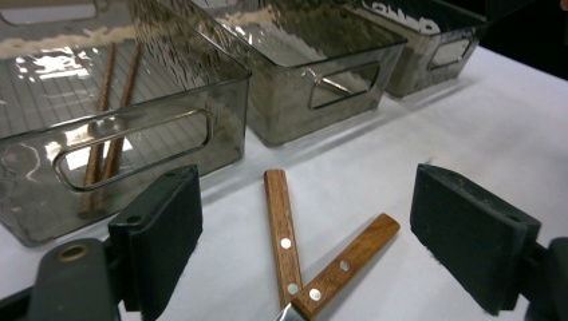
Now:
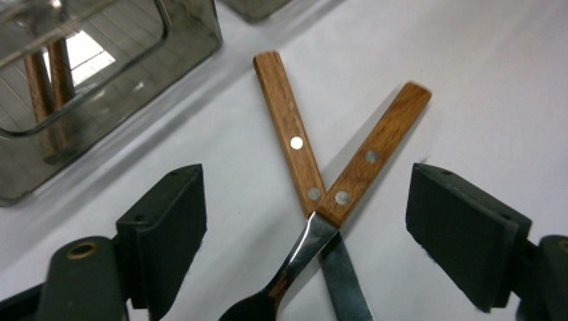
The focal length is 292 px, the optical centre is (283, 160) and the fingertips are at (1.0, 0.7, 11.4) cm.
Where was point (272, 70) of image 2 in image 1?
[277, 183]
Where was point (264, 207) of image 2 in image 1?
[247, 294]
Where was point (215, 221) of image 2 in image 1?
[201, 297]
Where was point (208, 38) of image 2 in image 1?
[233, 150]
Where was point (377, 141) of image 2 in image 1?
[350, 254]
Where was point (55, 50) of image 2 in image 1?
[115, 143]
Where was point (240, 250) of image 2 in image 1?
out of view
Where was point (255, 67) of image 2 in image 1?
[264, 178]
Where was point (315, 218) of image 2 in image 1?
[290, 309]
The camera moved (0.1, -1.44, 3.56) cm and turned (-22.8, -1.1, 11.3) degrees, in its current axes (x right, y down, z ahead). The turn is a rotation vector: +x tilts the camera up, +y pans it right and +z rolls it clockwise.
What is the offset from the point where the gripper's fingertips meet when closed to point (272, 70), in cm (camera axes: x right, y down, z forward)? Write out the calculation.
In image 1: (277, 183)
Lens distortion: small
Without the rotation = (277, 183) rotated by (22.8, 1.1, -11.3) degrees = (275, 64)
Shift in y = 64 - 70 = -6 px, too small to triangulate
Depth ~ 16.3 cm
Right of the camera = (x - centre x) * depth / focal length = (272 - 283) * 16.3 / 292 = -0.6 cm
Down from the camera = (y - centre y) * depth / focal length = (70 - 160) * 16.3 / 292 = -5.0 cm
Offset = (right, down, depth) - fingertips = (-0.6, -5.0, 16.3) - (1.0, 0.7, 11.4) = (-1.6, -5.7, 4.9) cm
Between the fingers? no
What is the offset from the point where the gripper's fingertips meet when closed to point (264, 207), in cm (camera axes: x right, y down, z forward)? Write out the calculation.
In image 1: (247, 294)
Lens distortion: small
Without the rotation = (247, 294) rotated by (22.8, 1.1, -11.3) degrees = (269, 173)
Shift in y = 173 - 207 = -34 px
Pixels from centre = 173 - 160 = 13 px
Depth = (focal length * move down - pixels from centre * move ahead) / shift = (292 * (-1.44) - 13 * 3.56) / (-34) = (-420.48 - 46.28) / (-34) = -466.76 / (-34) = 13.7 cm
Right of the camera = (x - centre x) * depth / focal length = (264 - 283) * 13.7 / 292 = -0.9 cm
Down from the camera = (y - centre y) * depth / focal length = (207 - 160) * 13.7 / 292 = 2.2 cm
Offset = (right, down, depth) - fingertips = (-0.9, 2.2, 13.7) - (1.0, 0.7, 11.4) = (-1.9, 1.5, 2.3) cm
Between the fingers? no
